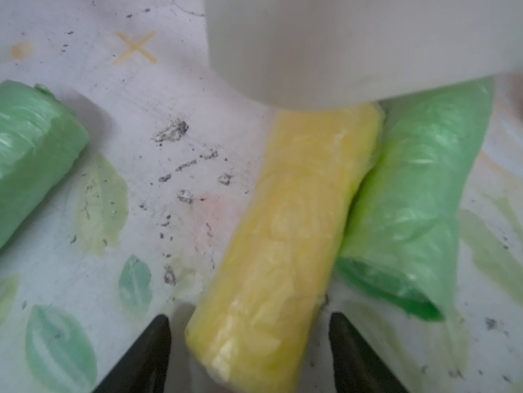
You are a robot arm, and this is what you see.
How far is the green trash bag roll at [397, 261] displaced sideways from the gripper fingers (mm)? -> 45 to the right
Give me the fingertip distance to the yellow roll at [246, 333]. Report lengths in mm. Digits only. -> 27
